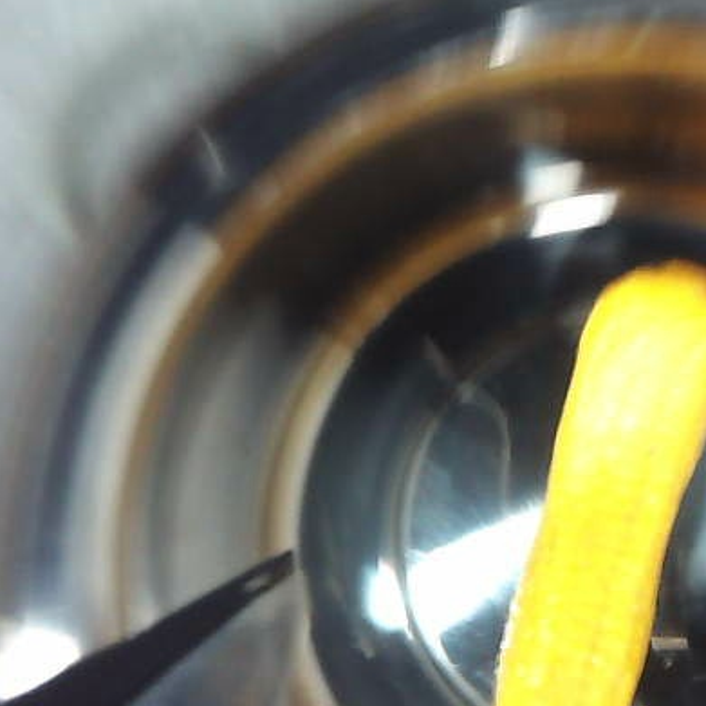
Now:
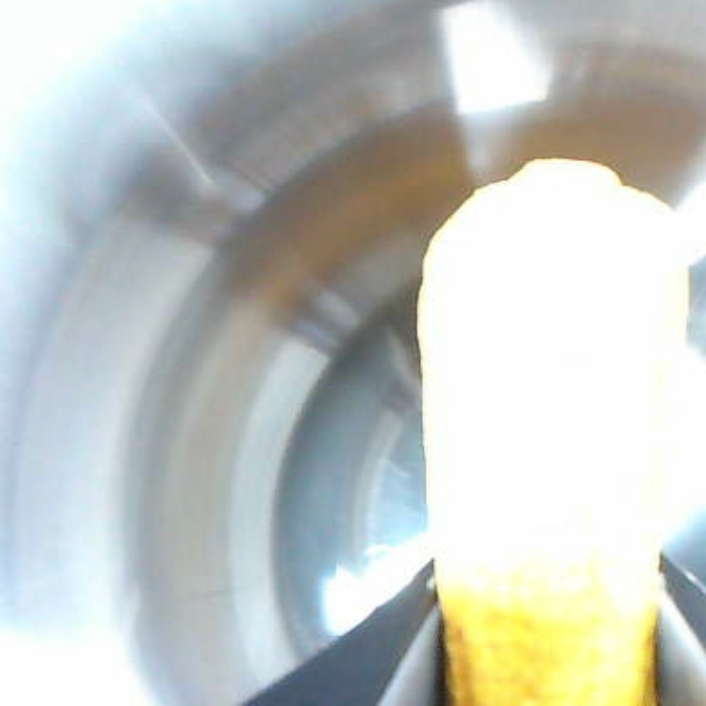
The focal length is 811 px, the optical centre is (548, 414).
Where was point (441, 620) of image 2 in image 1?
moved
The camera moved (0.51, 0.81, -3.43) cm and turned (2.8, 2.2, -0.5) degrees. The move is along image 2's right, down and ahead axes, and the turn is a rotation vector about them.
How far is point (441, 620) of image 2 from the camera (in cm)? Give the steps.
Match in image 1: it moved, so can't triangulate
Depth: about 11.4 cm
